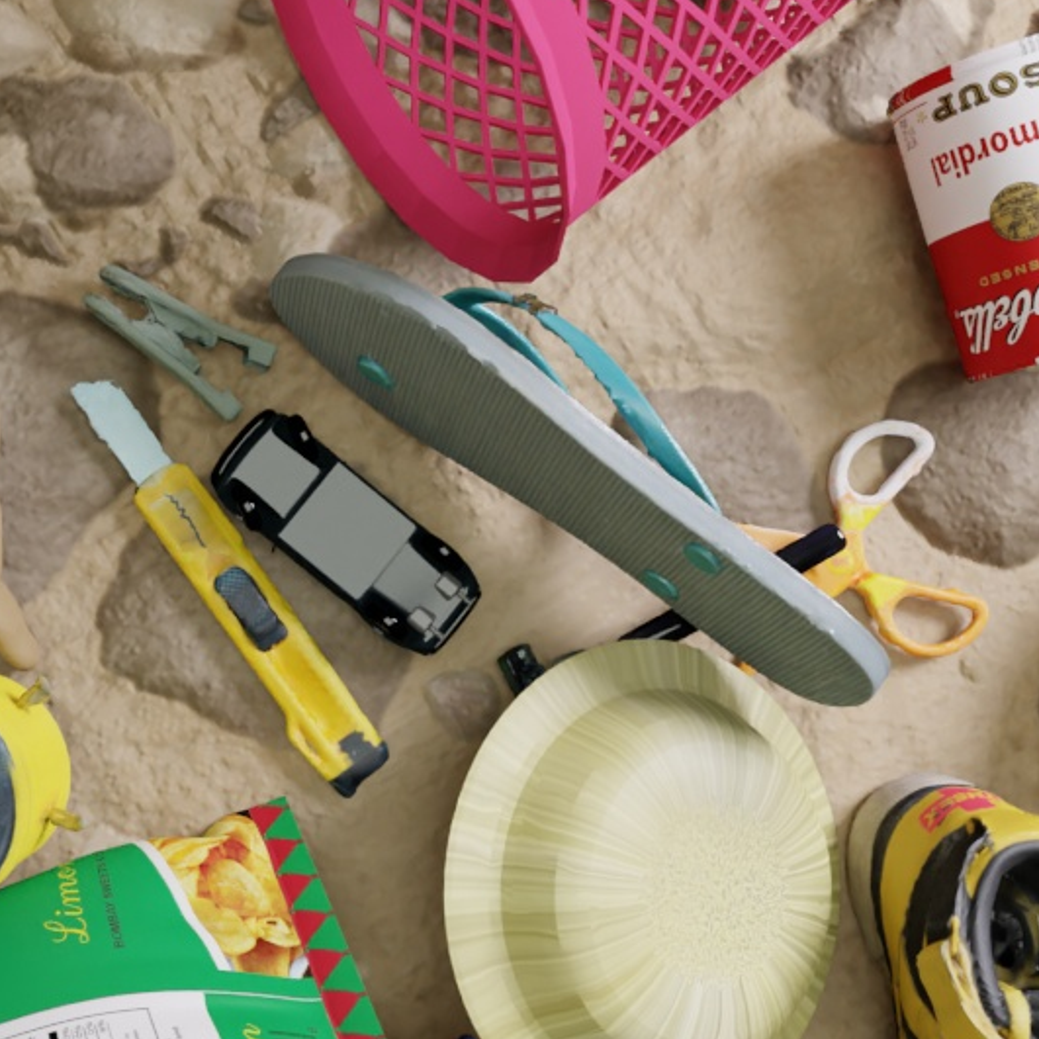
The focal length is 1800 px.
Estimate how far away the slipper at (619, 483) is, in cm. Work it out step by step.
Edge pixels: (283, 264), (885, 674)
Real span across the line of sight ~ 26.7 cm
Apparent span = sqrt((885 - 283)**2 + (674 - 264)**2) = 728 px
Depth = focal length * real span / apparent span = 1800 * 26.7 / 728 = 66.0 cm
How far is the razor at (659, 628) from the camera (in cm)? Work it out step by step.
Edge pixels: (503, 678), (846, 542)
Real span across the line of sight ~ 14.4 cm
Apparent span = sqrt((846 - 503)**2 + (678 - 542)**2) = 369 px
Depth = focal length * real span / apparent span = 1800 * 14.4 / 369 = 70.2 cm
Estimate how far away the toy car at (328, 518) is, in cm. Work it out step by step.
Edge pixels: (233, 437), (460, 627)
Real span across the line of sight ~ 11.3 cm
Apparent span = sqrt((460 - 233)**2 + (627 - 437)**2) = 296 px
Depth = focal length * real span / apparent span = 1800 * 11.3 / 296 = 68.7 cm
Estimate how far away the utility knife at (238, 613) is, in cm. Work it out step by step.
Edge pixels: (88, 381), (365, 781)
Real span across the line of sight ~ 18.8 cm
Apparent span = sqrt((365 - 88)**2 + (781 - 381)**2) = 487 px
Depth = focal length * real span / apparent span = 1800 * 18.8 / 487 = 69.5 cm
